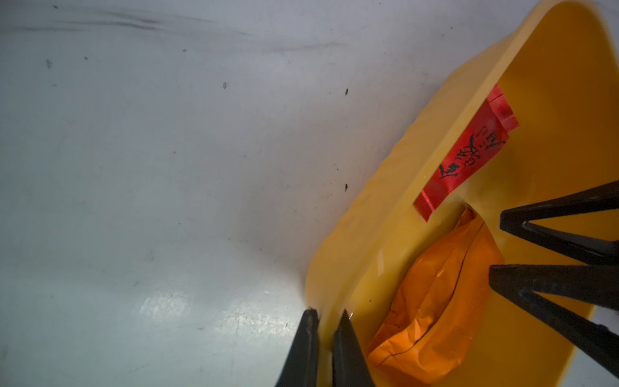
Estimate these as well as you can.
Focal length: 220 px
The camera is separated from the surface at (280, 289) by thirteen centimetres.
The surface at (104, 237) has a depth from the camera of ten centimetres.
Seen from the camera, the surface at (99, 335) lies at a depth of ten centimetres.
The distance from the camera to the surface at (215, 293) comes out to twelve centimetres.
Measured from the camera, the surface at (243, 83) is twelve centimetres away.
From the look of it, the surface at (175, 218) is eleven centimetres from the camera.
